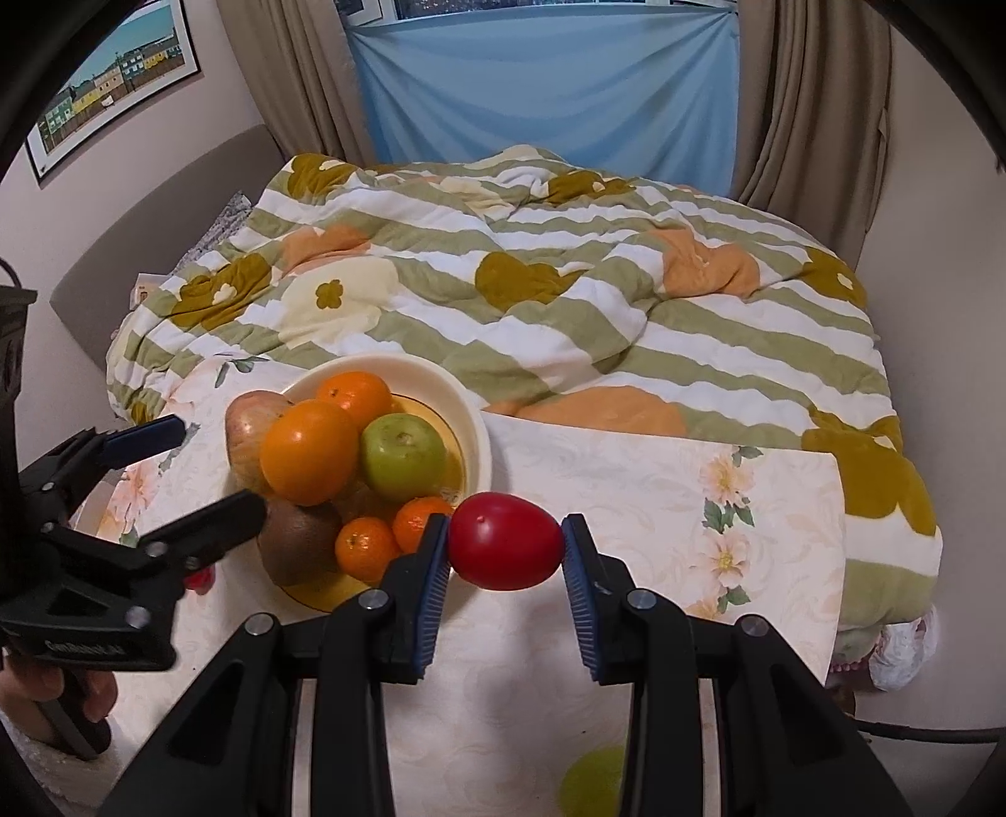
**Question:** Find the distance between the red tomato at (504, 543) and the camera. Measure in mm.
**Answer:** 101

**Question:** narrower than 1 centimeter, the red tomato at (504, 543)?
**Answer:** No

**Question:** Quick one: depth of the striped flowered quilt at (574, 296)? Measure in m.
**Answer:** 0.511

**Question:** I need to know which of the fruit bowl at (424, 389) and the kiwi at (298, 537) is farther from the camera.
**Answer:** fruit bowl

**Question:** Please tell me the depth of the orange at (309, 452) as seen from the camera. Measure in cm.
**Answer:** 16.8

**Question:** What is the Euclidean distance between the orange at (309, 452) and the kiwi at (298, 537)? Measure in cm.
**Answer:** 5.4

